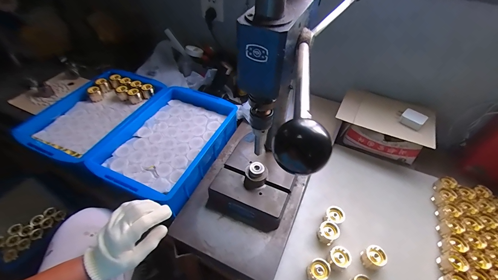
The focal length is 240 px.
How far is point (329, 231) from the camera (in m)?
0.517
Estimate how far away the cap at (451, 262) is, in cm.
50.7
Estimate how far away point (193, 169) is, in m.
0.607
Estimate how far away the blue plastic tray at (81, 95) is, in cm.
69.0
